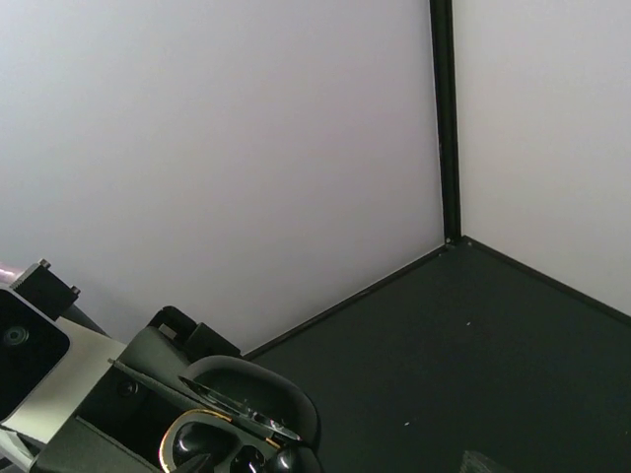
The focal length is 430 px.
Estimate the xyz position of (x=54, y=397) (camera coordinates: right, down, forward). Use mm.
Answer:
(-111, 69, 183)

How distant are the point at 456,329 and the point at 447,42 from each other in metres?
0.53

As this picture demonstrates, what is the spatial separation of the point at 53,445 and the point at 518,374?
2.115ft

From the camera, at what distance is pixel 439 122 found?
0.88 meters

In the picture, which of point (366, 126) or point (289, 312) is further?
point (289, 312)

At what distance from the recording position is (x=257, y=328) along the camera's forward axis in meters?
0.85

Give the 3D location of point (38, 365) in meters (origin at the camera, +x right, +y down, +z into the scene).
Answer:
(-0.116, 0.054, 0.181)

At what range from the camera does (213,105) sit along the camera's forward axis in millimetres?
654

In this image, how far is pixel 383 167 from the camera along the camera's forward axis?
0.86 meters

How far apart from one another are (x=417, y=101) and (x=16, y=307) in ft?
2.61

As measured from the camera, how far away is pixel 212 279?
0.76 m

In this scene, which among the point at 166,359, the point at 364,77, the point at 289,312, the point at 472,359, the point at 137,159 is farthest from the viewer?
the point at 289,312

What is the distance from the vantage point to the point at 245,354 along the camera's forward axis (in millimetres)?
815

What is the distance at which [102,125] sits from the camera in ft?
1.94

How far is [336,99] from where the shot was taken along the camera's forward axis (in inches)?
29.51

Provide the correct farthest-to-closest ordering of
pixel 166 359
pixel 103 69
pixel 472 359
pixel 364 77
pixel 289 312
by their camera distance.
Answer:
pixel 289 312 → pixel 364 77 → pixel 472 359 → pixel 103 69 → pixel 166 359

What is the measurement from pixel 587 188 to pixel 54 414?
2.441ft

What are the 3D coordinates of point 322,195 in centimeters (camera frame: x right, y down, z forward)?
(1.5, -7.8, 81.3)

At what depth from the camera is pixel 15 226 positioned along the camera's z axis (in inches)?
23.09

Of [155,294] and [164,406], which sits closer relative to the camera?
[164,406]

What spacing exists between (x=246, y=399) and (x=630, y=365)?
70.0 cm

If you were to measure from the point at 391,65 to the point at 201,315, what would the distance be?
0.57 meters

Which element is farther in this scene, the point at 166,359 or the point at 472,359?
the point at 472,359
